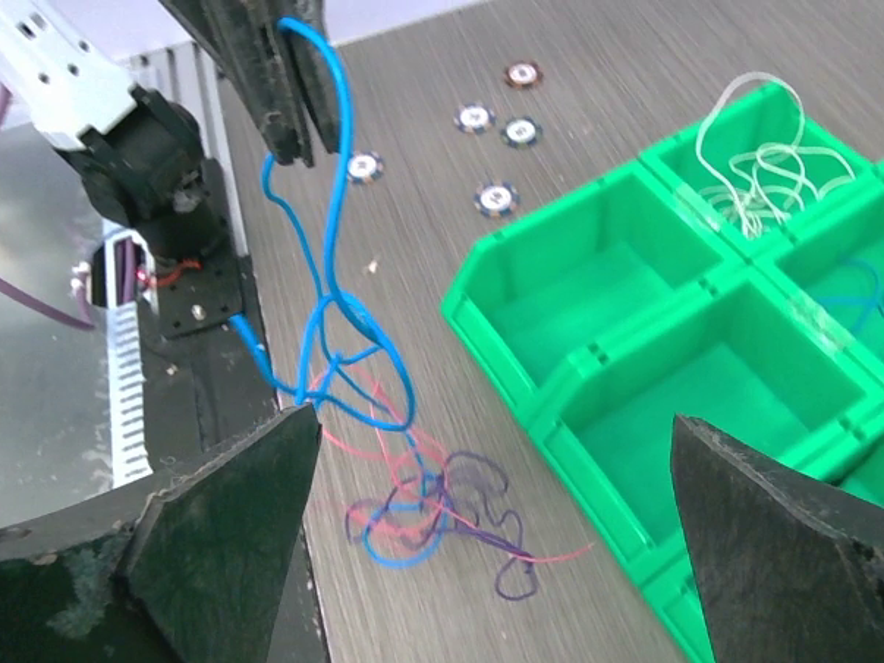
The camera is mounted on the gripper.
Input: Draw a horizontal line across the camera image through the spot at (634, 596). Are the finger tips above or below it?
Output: above
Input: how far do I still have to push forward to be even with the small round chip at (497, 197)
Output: 389 millimeters
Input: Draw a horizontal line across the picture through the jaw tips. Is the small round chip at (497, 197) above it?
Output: yes
